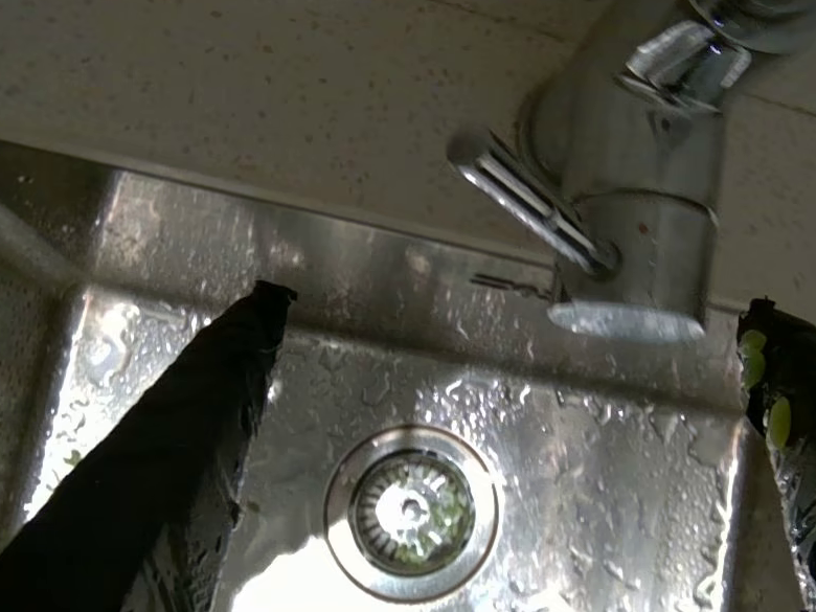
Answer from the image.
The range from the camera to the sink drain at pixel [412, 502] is 44 centimetres.
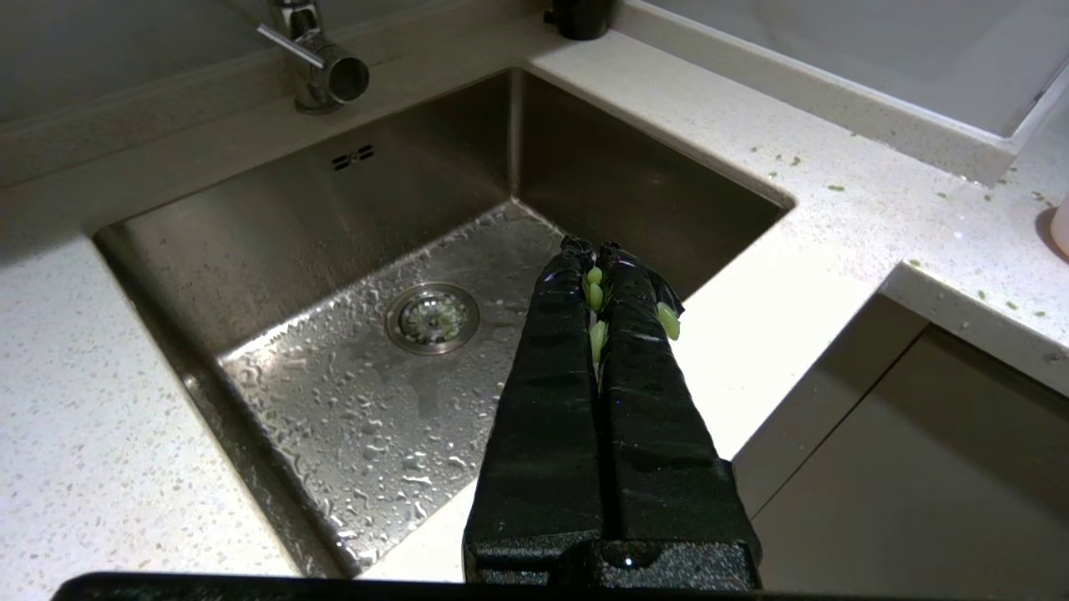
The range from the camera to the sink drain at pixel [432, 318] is 67 centimetres.
